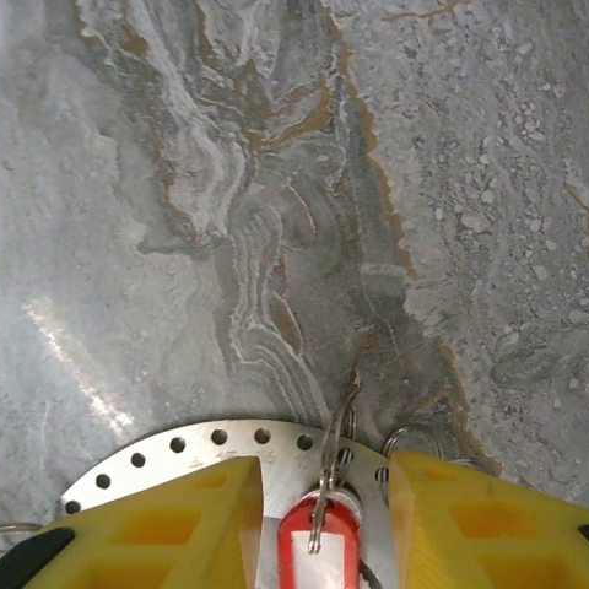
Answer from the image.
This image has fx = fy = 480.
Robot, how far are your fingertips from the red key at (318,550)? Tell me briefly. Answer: The Euclidean distance from the gripper fingertips to the red key at (318,550) is 44 mm.
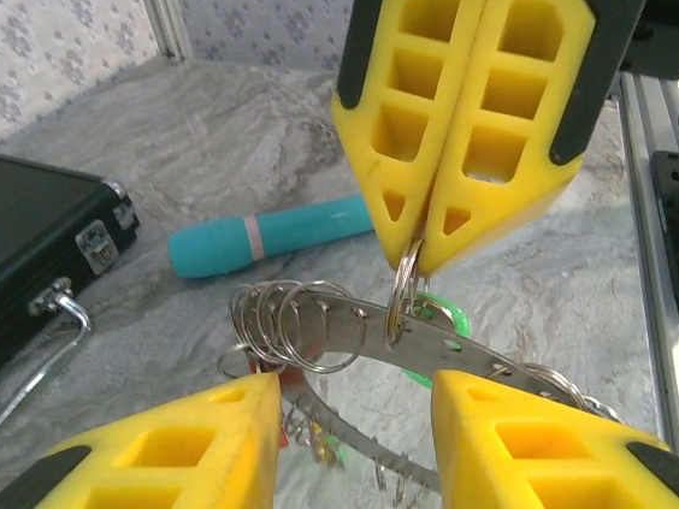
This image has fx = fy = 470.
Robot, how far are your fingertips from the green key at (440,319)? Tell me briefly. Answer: The Euclidean distance from the gripper fingertips to the green key at (440,319) is 34 mm.
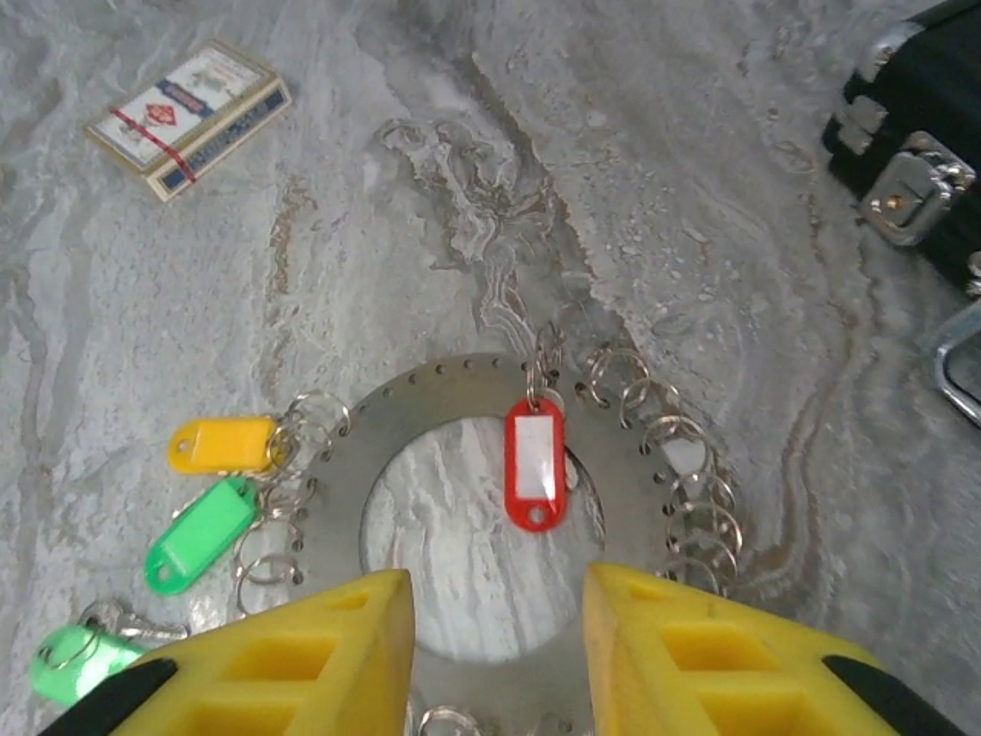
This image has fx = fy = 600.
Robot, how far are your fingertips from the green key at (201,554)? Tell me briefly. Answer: The Euclidean distance from the gripper fingertips to the green key at (201,554) is 162 mm.
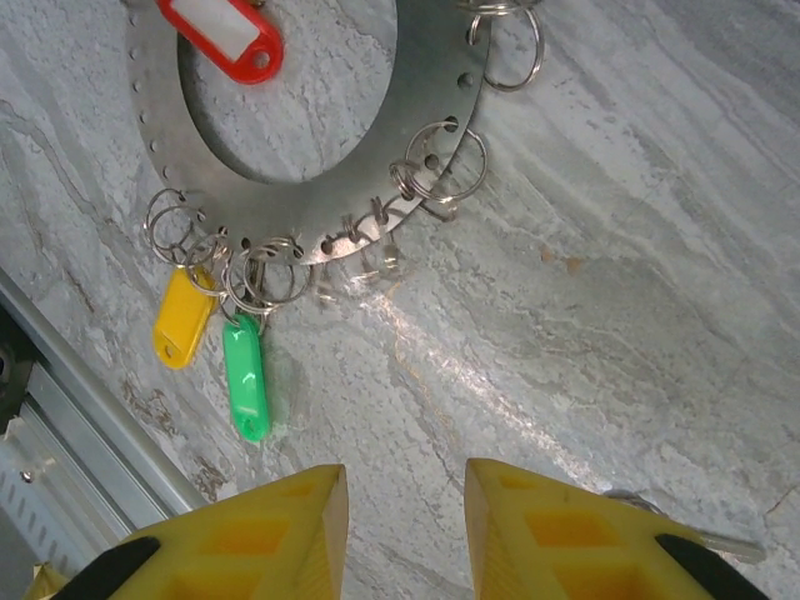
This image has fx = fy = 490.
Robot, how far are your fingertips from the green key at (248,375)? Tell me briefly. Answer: The Euclidean distance from the gripper fingertips to the green key at (248,375) is 105 mm.
